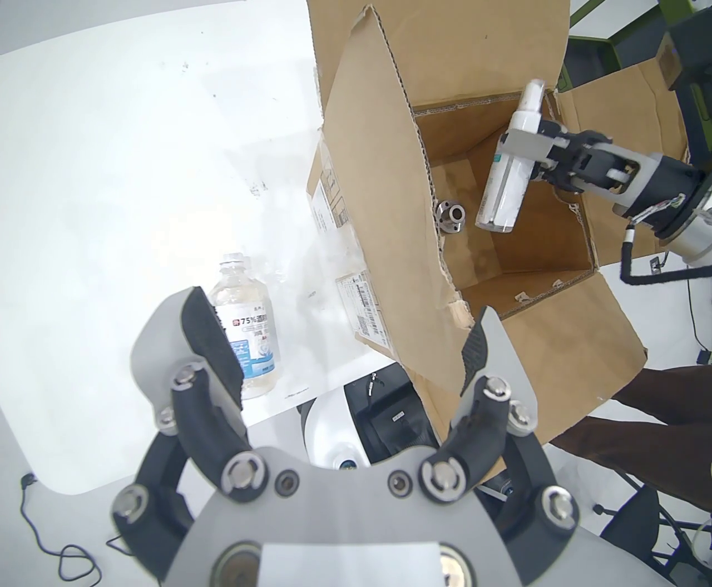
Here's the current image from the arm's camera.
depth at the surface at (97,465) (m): 0.321
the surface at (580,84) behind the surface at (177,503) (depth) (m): 0.718
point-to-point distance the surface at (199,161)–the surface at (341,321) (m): 0.298
